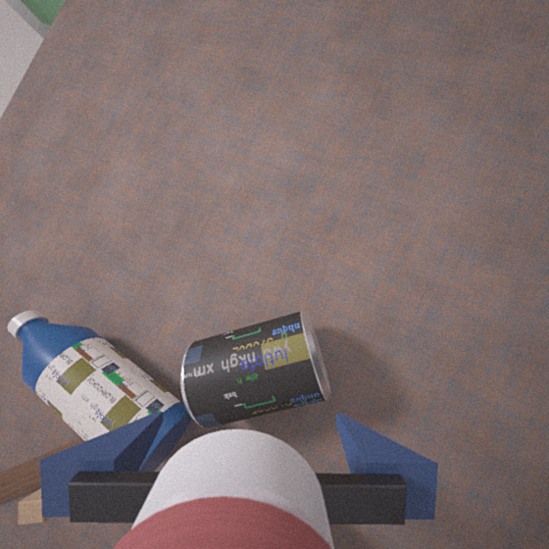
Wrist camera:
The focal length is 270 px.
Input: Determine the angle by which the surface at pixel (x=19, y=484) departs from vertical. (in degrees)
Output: 90 deg
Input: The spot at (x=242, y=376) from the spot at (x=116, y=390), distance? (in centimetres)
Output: 12.2 cm
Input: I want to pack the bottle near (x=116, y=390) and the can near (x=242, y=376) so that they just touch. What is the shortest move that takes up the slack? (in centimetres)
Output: 2.1 cm
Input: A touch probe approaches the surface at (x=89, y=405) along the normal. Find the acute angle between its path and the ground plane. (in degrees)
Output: 77 deg
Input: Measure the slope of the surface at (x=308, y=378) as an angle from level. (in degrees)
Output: 19 deg
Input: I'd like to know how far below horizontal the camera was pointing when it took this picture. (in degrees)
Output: 76 deg
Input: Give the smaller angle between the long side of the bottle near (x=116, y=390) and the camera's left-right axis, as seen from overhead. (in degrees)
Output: 32 deg
